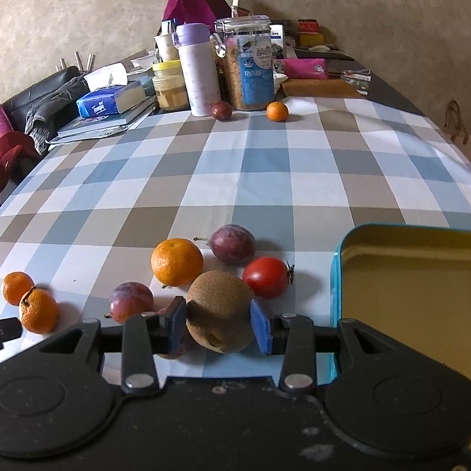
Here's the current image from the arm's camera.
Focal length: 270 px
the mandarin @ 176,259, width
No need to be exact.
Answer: 4 centimeters.
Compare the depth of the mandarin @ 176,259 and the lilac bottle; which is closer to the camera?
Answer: The mandarin.
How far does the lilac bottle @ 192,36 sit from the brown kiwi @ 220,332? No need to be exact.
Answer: 48 centimeters.
